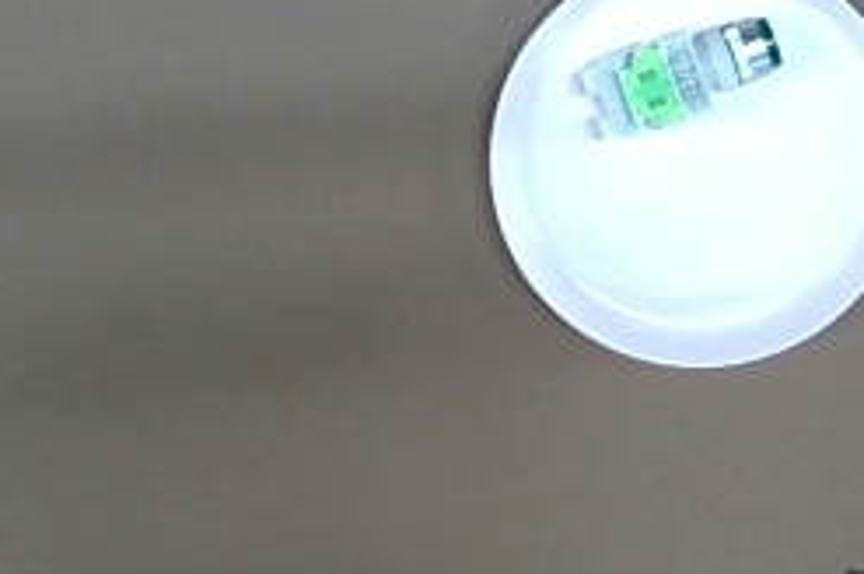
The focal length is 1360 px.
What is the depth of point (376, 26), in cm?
60.1
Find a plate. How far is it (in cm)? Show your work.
Pixel: (704, 243)
Edges: (552, 308), (851, 8)
Span in the image = √((851 - 552)² + (308 - 8)²) = 424 px
Actual span ≈ 18.6 cm
Depth = focal length · actual span / span in the image = 1360 · 18.6 / 424 = 59.7 cm
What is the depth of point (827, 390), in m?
0.620
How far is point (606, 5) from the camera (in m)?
0.588
